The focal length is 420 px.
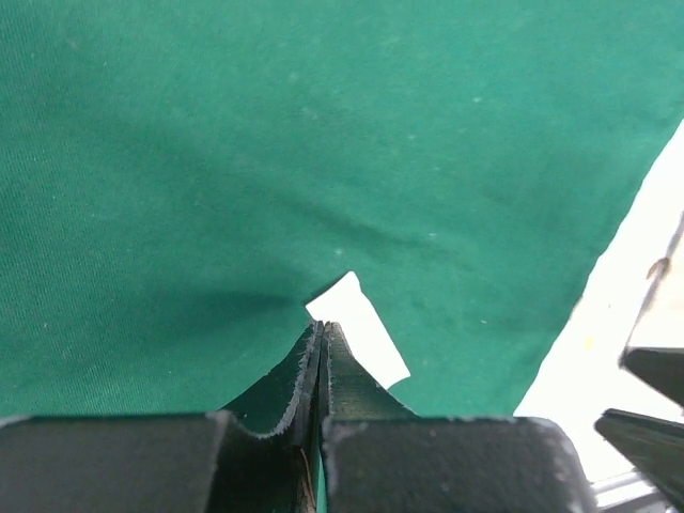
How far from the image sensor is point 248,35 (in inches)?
4.86

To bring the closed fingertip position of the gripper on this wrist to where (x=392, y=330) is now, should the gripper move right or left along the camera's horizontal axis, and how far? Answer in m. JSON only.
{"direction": "right", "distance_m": 0.028}

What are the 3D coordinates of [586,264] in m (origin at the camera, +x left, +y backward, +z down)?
(-0.136, -0.237, 0.003)

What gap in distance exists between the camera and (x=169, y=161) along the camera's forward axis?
0.416 ft

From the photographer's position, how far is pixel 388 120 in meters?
0.15

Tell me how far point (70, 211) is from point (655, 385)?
0.835 feet

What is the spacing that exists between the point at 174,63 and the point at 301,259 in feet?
0.25

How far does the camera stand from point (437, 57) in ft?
0.50

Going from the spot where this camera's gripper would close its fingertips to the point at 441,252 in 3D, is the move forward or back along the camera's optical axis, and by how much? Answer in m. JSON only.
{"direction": "forward", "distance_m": 0.039}

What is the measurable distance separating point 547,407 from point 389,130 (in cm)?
23.5

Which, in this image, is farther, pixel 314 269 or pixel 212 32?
pixel 314 269

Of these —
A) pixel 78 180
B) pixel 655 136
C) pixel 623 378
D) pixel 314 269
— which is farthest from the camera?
pixel 623 378

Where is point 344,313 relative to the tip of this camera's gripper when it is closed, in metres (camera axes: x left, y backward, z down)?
(-0.006, -0.028, -0.002)

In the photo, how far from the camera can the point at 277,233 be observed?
0.493 feet

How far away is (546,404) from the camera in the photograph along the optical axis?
28.4 cm

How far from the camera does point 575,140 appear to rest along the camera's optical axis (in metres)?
0.20

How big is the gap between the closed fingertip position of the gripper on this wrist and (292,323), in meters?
0.02

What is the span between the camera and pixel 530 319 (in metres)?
0.23

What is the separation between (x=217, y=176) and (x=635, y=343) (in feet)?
1.03

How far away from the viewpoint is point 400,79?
14.9cm

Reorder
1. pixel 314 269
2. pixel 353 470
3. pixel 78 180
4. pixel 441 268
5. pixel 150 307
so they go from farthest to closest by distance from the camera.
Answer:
pixel 441 268
pixel 314 269
pixel 150 307
pixel 78 180
pixel 353 470

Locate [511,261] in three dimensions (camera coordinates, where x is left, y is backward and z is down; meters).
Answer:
(-0.082, -0.209, 0.001)

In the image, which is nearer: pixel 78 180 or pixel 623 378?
pixel 78 180

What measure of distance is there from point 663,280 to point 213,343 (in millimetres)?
301

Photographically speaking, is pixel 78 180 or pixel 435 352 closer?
pixel 78 180

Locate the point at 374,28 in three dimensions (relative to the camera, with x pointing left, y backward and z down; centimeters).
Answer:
(-0.9, -13.9, -7.8)

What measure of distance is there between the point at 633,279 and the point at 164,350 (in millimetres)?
287
